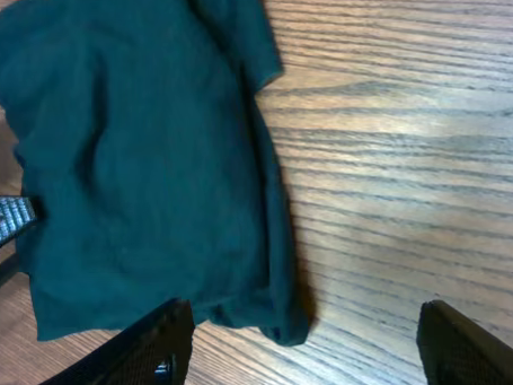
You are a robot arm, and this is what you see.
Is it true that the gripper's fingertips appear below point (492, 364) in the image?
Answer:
no
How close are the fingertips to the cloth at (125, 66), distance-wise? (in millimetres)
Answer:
195 millimetres
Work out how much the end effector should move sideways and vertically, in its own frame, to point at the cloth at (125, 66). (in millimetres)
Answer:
left by 108 millimetres and up by 45 millimetres
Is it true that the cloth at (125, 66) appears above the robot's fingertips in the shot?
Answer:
yes
